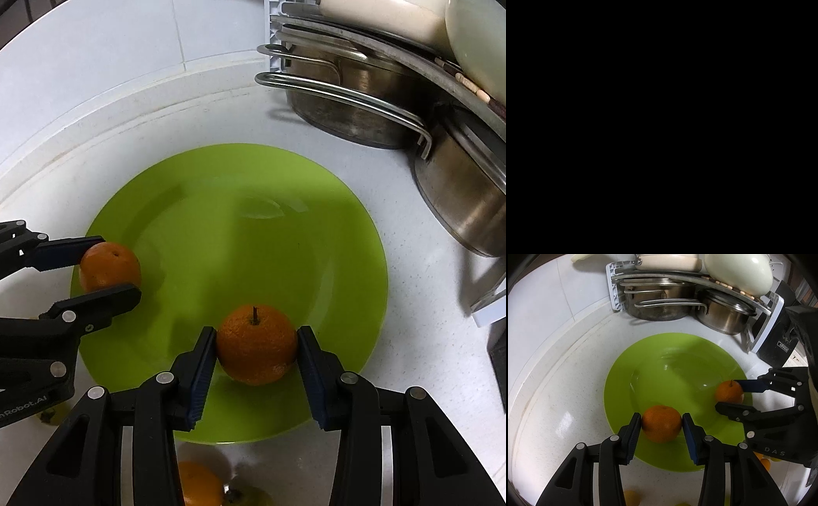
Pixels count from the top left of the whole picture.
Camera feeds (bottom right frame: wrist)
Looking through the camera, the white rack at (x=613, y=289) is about 22.4 centimeters away.
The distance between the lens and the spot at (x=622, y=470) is 11.4 centimeters.
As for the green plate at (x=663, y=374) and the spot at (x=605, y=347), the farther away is the spot at (x=605, y=347).
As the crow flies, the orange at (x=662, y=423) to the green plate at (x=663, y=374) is 9.8 centimeters.
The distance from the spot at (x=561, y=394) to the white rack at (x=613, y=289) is 29.1 centimeters.
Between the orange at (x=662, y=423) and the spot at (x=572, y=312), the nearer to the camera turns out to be the orange at (x=662, y=423).
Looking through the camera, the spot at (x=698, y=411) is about 15.2 centimeters away.
